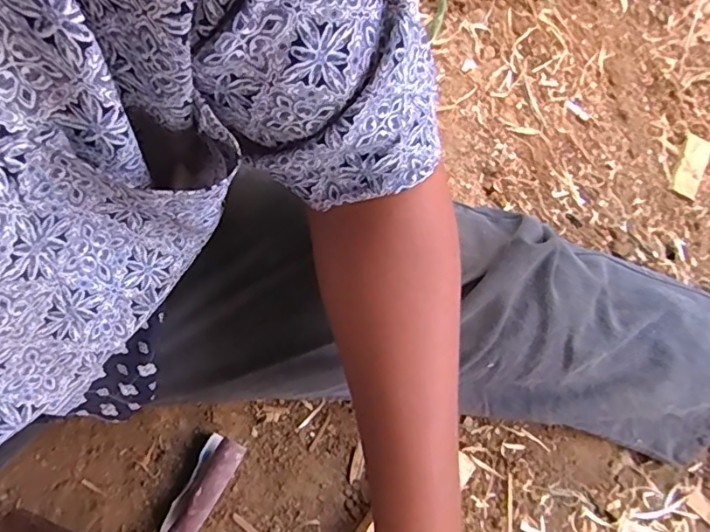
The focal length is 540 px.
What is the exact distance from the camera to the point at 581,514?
0.55 metres

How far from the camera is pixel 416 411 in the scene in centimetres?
28.5

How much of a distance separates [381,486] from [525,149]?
46.2cm

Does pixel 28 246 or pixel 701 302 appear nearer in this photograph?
pixel 28 246

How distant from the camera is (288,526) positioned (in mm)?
480

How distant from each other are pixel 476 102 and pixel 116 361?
1.549ft

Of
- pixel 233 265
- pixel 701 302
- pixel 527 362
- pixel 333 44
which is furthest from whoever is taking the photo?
pixel 701 302

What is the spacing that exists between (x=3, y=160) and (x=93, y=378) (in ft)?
0.62

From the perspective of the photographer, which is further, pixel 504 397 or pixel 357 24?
pixel 504 397

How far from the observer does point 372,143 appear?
0.844 ft

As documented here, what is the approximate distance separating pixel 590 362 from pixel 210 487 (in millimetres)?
350

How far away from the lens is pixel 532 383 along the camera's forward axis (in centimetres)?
48.4

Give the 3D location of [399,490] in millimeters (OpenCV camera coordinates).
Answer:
(23, 120, 286)

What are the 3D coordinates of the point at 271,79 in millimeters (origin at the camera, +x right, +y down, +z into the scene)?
(-34, -76, 216)

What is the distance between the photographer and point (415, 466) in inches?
11.17

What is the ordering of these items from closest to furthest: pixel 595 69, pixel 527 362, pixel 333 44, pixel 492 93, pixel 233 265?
pixel 333 44
pixel 233 265
pixel 527 362
pixel 492 93
pixel 595 69

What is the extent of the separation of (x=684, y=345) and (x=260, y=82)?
474 mm

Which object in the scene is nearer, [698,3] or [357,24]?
[357,24]

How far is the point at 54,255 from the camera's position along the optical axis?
0.792 feet

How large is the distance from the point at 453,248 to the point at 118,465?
0.38 meters

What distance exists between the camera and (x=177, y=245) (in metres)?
0.31

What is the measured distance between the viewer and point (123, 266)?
285 millimetres

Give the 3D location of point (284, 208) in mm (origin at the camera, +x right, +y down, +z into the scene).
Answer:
(-49, -40, 370)
